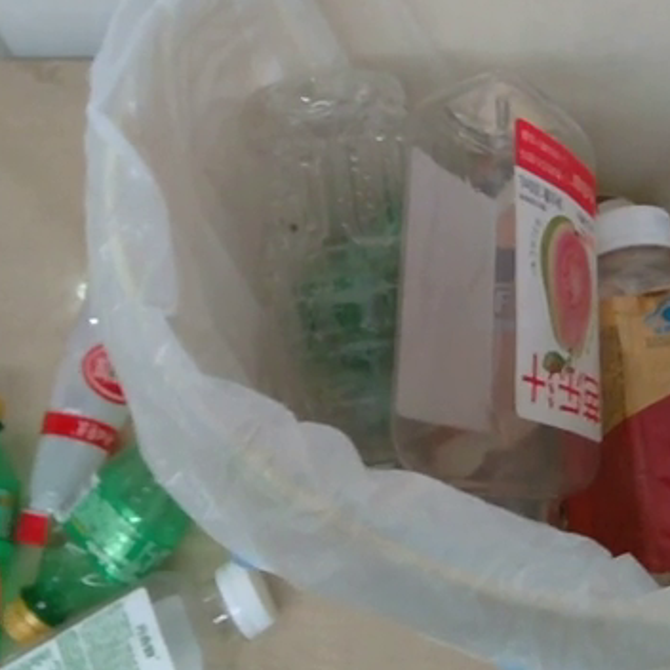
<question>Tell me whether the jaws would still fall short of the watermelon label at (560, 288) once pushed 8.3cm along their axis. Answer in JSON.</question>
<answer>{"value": true}</answer>
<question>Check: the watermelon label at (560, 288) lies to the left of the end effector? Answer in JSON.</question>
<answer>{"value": false}</answer>
